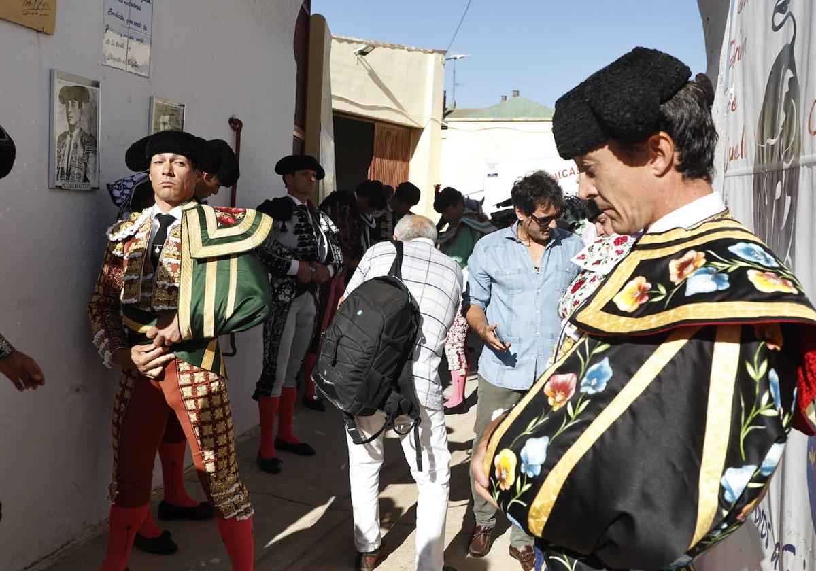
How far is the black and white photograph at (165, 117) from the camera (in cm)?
400.0
